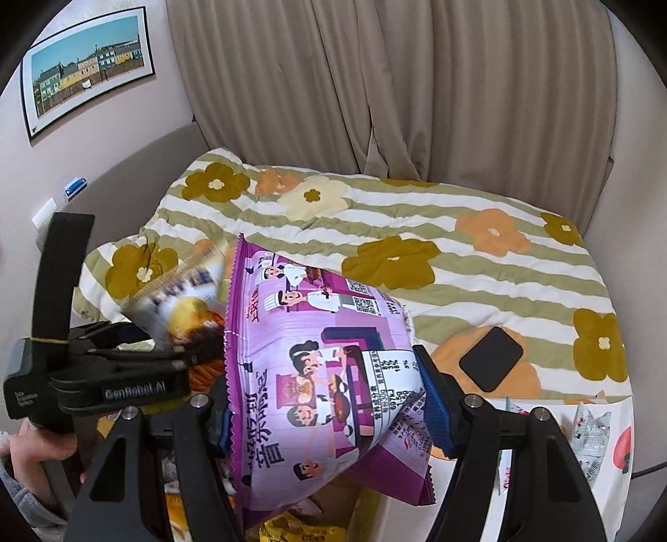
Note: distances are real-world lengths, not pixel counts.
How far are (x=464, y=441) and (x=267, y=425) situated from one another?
0.07 metres

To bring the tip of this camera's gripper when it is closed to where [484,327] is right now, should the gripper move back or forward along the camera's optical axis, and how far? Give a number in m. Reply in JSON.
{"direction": "forward", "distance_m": 0.424}

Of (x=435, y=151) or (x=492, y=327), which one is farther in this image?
(x=435, y=151)

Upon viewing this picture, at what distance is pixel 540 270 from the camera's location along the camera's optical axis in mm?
634

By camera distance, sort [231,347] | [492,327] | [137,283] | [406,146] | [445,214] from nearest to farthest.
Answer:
[231,347] < [492,327] < [137,283] < [445,214] < [406,146]

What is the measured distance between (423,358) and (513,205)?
44.35 inches

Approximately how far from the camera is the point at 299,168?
126.9 cm

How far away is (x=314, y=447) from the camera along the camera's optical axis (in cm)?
7.2

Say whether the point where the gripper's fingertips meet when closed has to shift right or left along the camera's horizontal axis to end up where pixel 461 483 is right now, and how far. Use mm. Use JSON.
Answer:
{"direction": "right", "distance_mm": 31}

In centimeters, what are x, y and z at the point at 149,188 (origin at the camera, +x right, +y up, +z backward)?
(-88.5, 46.2, -93.5)

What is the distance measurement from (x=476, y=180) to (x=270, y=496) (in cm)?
131.4

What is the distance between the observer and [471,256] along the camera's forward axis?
0.71 m

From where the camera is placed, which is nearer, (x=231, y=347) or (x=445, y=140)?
(x=231, y=347)

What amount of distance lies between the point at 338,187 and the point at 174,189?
75.0cm

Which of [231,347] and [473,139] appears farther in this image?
[473,139]

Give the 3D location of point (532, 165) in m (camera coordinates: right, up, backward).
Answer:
(0.992, 0.588, -0.868)

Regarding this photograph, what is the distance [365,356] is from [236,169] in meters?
1.27

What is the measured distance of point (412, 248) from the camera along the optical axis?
752 millimetres

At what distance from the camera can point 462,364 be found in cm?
50.5

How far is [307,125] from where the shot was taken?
1.14 m

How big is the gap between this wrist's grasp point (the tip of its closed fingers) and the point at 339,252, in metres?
0.66

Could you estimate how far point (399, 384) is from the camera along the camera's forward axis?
0.291ft

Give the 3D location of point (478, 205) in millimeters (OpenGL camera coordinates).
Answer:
(582, 312, -864)

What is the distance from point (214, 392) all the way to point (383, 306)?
0.08 metres

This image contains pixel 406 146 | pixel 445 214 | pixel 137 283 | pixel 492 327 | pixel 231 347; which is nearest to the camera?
pixel 231 347

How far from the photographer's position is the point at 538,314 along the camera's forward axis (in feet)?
1.77

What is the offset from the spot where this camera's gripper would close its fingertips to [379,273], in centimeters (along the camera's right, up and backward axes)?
(13.0, 6.6, -57.0)
